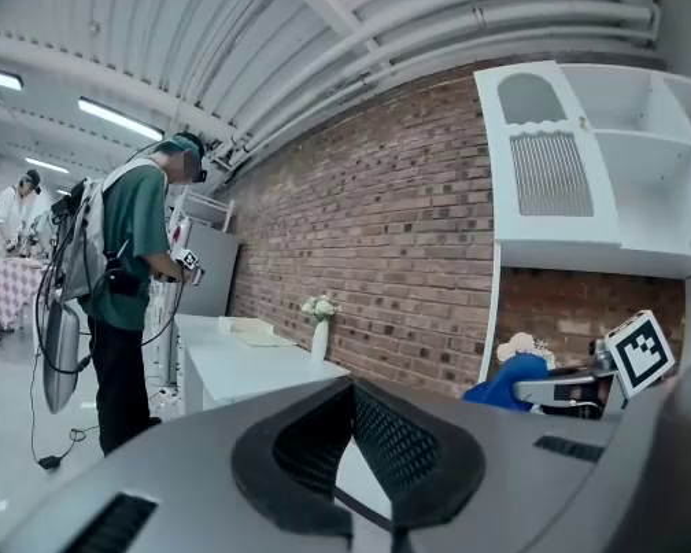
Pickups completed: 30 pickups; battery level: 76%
**Question:** how far away is the cloth at (506, 380) from the spot at (483, 253)
**Answer:** 24 inches

**Question:** Checking: how far is the cloth at (506, 380) from my camera right now?
**Answer:** 8 inches

**Question:** Give me the direct distance from the spot at (518, 373) to the spot at (440, 331).
**Answer:** 22 inches

**Question:** What's the camera's distance to the spot at (518, 373)?
**Answer:** 8 inches

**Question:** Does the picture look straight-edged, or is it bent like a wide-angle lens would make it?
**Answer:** Bent, like a wide-angle lens

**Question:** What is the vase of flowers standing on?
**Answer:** The vase is standing on a white table or counter.

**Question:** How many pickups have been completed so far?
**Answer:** 30 pickups have been completed so far.

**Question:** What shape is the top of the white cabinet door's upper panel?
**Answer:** The top of the upper panel is a rounded arch.

